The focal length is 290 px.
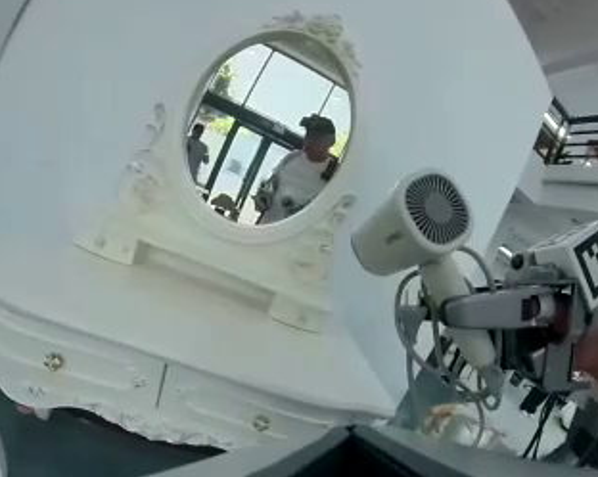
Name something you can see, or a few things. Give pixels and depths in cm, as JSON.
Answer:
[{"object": "hair dryer", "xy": [420, 223], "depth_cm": 21.3}]

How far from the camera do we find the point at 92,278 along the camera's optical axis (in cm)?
56.8

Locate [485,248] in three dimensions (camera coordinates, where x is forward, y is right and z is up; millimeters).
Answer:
(1004, 731, -16)

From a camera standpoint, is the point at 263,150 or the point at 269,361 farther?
the point at 263,150

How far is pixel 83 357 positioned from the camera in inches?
17.68

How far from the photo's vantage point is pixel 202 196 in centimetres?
83.7

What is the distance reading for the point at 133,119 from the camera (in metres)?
0.757

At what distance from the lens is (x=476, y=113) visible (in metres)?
0.905

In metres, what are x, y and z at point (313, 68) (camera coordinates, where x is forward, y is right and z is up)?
(0.835, 0.033, 0.515)

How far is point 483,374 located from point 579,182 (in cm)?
325.9

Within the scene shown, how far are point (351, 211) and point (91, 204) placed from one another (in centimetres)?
76.6

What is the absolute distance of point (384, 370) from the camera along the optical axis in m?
0.990

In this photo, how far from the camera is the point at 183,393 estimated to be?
0.492 meters

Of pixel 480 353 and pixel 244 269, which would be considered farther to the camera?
pixel 244 269

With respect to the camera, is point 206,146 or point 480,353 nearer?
point 480,353

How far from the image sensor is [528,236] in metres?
3.507

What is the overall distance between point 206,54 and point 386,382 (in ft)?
4.099

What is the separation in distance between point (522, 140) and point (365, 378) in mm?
1096
